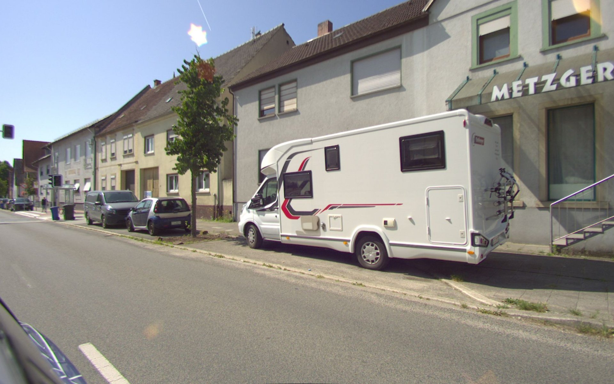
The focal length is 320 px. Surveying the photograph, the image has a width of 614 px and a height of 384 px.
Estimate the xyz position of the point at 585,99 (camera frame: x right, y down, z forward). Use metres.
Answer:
(6.86, -2.15, 7.74)

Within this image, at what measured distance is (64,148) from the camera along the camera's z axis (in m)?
39.4

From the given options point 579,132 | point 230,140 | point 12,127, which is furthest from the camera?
point 12,127

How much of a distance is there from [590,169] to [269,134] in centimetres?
1170

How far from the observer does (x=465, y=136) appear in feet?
16.6

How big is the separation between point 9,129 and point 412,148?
96.8ft

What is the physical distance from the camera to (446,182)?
5.28 m

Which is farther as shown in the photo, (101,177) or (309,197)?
(101,177)

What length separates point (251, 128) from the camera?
53.1 ft

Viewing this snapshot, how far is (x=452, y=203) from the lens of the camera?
526 cm

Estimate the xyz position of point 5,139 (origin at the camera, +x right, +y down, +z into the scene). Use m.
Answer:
(-21.59, -3.67, 23.24)

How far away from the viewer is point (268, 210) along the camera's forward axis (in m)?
8.64

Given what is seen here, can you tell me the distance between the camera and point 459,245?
5.17 m

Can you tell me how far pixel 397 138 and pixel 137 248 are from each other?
8683 millimetres

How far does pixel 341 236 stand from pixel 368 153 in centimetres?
180

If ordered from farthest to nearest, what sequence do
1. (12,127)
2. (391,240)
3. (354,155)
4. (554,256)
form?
1. (12,127)
2. (554,256)
3. (354,155)
4. (391,240)

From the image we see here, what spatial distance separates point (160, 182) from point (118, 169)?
26.7ft

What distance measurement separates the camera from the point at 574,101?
7860mm

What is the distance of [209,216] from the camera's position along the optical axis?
1836 centimetres

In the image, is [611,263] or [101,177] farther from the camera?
[101,177]

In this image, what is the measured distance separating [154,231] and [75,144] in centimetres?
3246

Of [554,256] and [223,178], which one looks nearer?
[554,256]

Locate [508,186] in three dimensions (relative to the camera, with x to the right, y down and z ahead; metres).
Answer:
(3.45, -0.07, 5.34)
